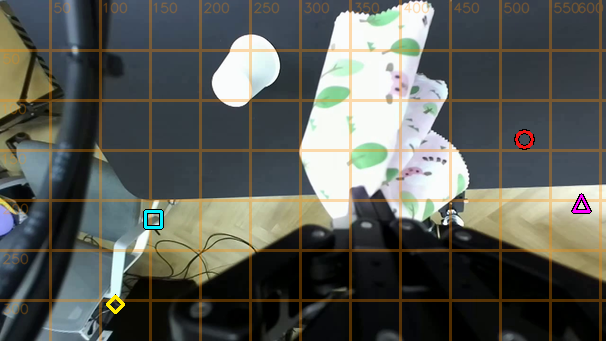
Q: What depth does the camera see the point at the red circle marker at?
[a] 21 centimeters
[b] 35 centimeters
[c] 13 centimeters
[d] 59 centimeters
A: d
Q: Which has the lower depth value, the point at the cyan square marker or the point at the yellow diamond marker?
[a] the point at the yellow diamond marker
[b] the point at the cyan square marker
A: b
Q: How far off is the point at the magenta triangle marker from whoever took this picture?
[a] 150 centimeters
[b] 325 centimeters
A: a
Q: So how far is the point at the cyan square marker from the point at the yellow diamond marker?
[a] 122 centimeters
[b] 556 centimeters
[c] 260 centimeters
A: a
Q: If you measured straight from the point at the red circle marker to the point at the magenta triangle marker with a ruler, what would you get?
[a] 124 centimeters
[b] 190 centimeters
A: a
